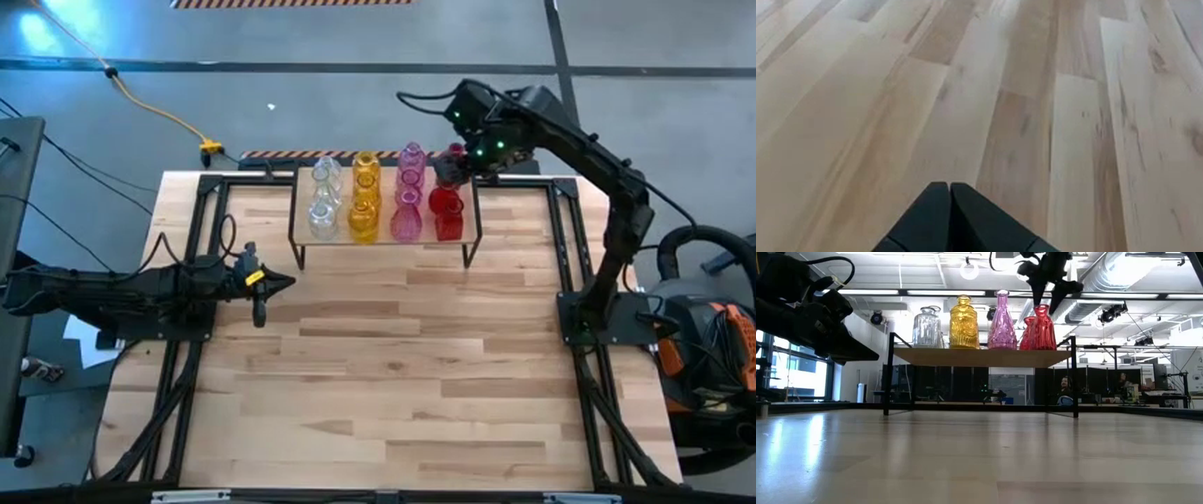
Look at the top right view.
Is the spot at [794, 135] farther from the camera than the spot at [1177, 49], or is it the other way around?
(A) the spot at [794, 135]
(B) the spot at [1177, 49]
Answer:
(B) the spot at [1177, 49]
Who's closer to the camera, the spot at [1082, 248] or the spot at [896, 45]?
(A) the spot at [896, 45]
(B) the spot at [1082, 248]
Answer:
(B) the spot at [1082, 248]
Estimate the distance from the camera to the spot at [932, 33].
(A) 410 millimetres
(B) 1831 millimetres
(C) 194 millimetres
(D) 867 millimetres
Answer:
(A) 410 millimetres
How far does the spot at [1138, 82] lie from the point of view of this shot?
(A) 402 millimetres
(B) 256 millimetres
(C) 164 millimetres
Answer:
(A) 402 millimetres
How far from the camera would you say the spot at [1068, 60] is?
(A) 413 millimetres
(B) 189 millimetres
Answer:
(A) 413 millimetres
